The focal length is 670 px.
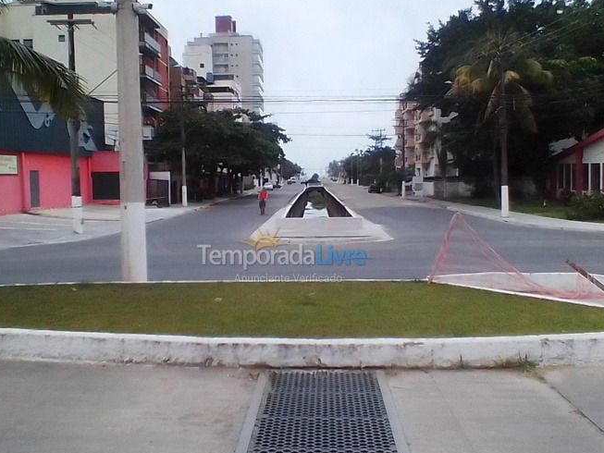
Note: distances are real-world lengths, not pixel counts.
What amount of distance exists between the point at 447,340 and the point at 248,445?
2270mm

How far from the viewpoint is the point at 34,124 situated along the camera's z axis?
32700mm

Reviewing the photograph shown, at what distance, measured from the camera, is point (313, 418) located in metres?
4.84

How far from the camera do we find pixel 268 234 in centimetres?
1937

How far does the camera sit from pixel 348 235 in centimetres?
1999

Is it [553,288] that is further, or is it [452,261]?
[452,261]

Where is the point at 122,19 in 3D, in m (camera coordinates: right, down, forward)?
(-2.53, -2.91, 9.31)

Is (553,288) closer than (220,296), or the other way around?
(220,296)

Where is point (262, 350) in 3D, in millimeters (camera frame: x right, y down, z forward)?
(-351, 1087, 5893)

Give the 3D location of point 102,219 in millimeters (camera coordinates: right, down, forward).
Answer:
(-9276, -323, 30905)

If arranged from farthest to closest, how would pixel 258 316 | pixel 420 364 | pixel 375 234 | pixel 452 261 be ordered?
pixel 375 234 > pixel 452 261 > pixel 258 316 > pixel 420 364

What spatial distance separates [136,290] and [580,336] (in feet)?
17.3

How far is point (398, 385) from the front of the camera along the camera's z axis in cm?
548

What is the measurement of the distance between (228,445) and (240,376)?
1.34 m

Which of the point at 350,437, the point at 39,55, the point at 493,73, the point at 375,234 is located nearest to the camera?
the point at 350,437

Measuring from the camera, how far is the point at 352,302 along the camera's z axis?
25.6 ft

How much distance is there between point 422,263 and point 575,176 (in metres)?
28.4

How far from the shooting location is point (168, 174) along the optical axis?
147 ft

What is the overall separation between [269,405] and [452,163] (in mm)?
43722

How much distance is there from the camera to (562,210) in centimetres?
3352

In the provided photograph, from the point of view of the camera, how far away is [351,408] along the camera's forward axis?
16.4 ft

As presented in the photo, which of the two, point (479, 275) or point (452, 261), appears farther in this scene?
point (452, 261)

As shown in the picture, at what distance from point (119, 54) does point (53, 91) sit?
1.05 metres
